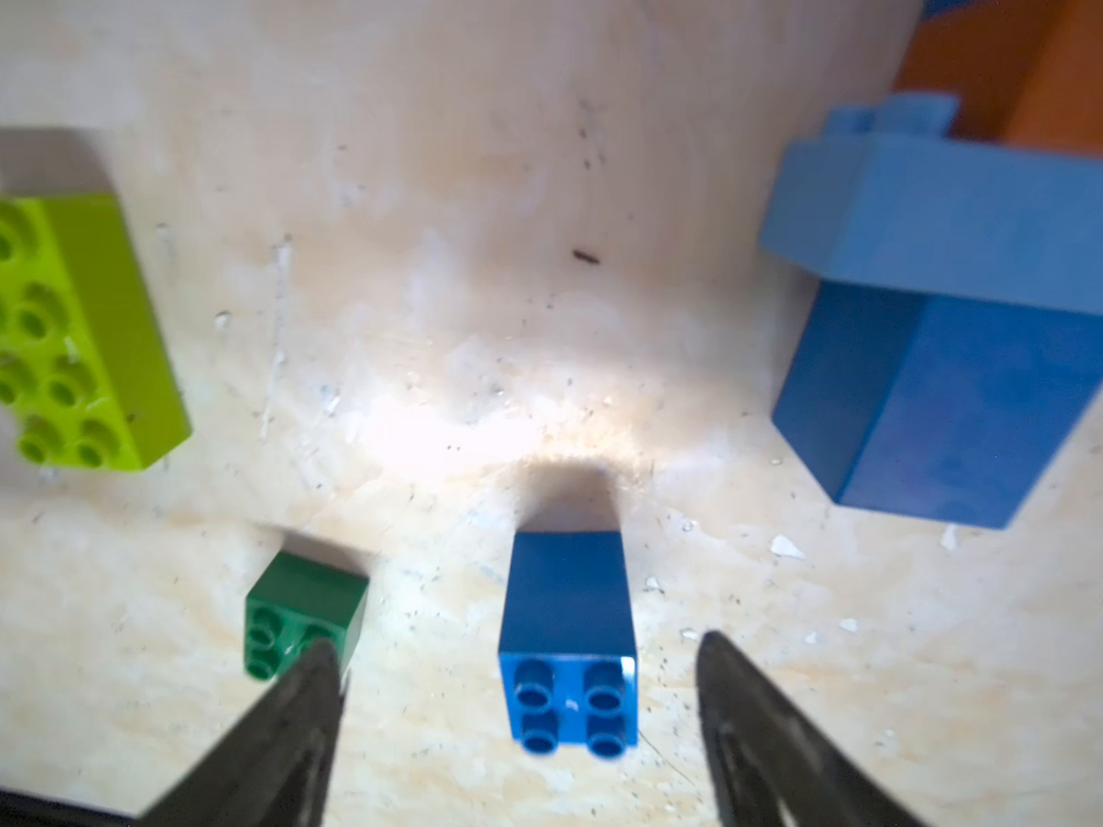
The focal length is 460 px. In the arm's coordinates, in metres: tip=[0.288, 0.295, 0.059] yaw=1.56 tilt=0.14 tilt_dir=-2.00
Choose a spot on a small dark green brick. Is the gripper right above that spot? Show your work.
Small dark green brick: at (304, 601)
Spot straight below the gripper: (540, 516)
Error right in the image ~ -0.070 m
Error up in the image ~ -0.026 m
Image right, in the arm's axes = (cos(yaw), sin(yaw)) = (cos(1.56), sin(1.56)) = (0.011, 1.000)
Image up, in the arm's axes = (-sin(yaw), cos(yaw)) = (-1.000, 0.011)
Move = error right * image right + error up * image up = -0.070 * (0.011, 1.000) + (-0.026) * (-1.000, 0.011) = (0.025, -0.070) m
New position = tip + move = (0.288, 0.295) + (0.025, -0.070) = (0.313, 0.225) m
Distance to move = sqrt(0.025**2 + (-0.070)**2) = 0.074 m
Lined up (within 0.02 m)? 0.074 >= 0.02, so no
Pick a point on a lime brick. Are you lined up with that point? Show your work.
Lime brick: at (51, 305)
Spot straight below the gripper: (540, 516)
Error right in the image ~ -0.108 m
Error up in the image ~ 0.060 m
Image right, in the arm's axes = (cos(yaw), sin(yaw)) = (cos(1.56), sin(1.56)) = (0.011, 1.000)
Image up, in the arm's axes = (-sin(yaw), cos(yaw)) = (-1.000, 0.011)
Move = error right * image right + error up * image up = -0.108 * (0.011, 1.000) + 0.060 * (-1.000, 0.011) = (-0.061, -0.107) m
New position = tip + move = (0.288, 0.295) + (-0.061, -0.107) = (0.227, 0.188) m
Distance to move = sqrt((-0.061)**2 + (-0.107)**2) = 0.123 m
Lined up (within 0.02 m)? 0.123 >= 0.02, so no
